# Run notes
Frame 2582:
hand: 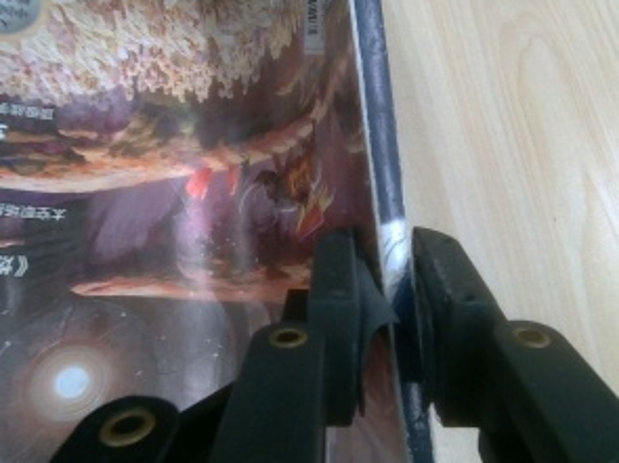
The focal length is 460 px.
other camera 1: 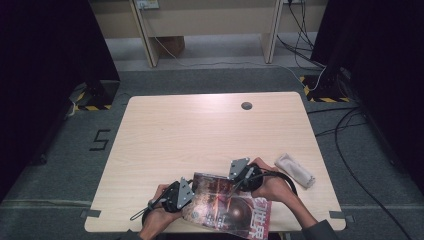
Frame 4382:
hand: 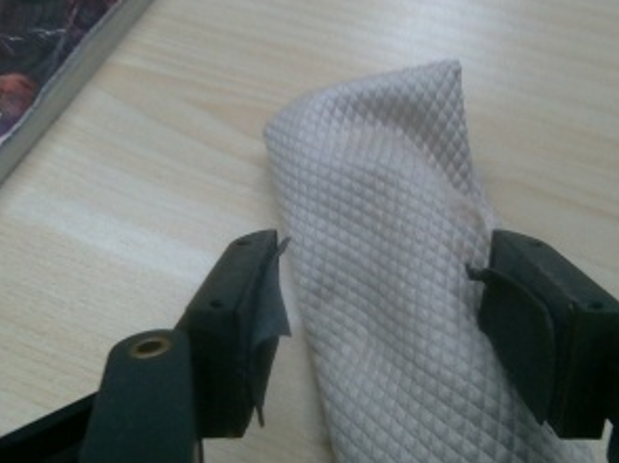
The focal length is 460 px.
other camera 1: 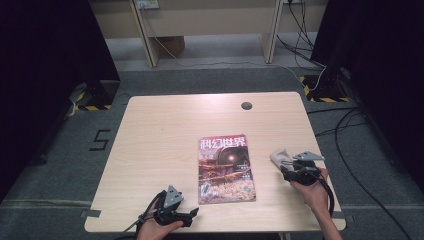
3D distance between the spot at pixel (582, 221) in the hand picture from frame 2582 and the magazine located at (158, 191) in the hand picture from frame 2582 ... 16.3 centimeters
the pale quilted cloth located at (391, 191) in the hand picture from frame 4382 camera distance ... 10.8 centimeters
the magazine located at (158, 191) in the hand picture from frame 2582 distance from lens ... 14.7 centimeters
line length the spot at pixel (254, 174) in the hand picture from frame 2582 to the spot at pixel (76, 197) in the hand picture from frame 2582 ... 5.5 centimeters
